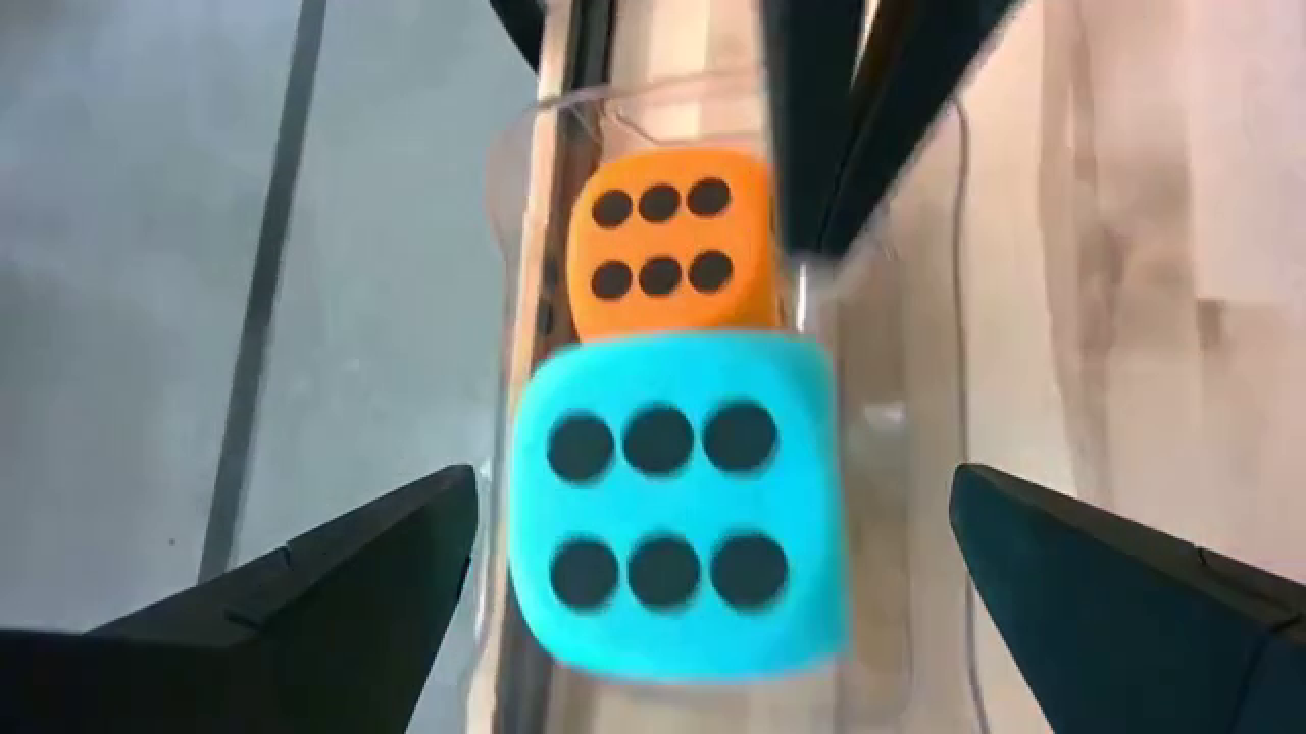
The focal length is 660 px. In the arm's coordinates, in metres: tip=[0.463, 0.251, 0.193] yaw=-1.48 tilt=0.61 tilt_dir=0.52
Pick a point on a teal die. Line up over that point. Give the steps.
Teal die: pixel (670, 500)
Spot straight below the gripper: (752, 492)
Gap right in the image: about -0.018 m
Gap up in the image: about -0.002 m
Image right, in the arm's axes = (cos(yaw), sin(yaw)) = (cos(-1.48), sin(-1.48)) = (0.091, -0.996)
Image up, in the arm's axes = (-sin(yaw), cos(yaw)) = (0.996, 0.091)
Move = gap right * image right + gap up * image up = -0.018 * (0.091, -0.996) + (-0.002) * (0.996, 0.091) = (-0.004, 0.018) m
Goal = tip + move = (0.463, 0.251) + (-0.004, 0.018) = (0.459, 0.269) m
Length of the move = sqrt((-0.004)^2 + 0.018^2) = 0.018 m
Already lined up (within 0.02 m)? 0.018 < 0.02, so yes
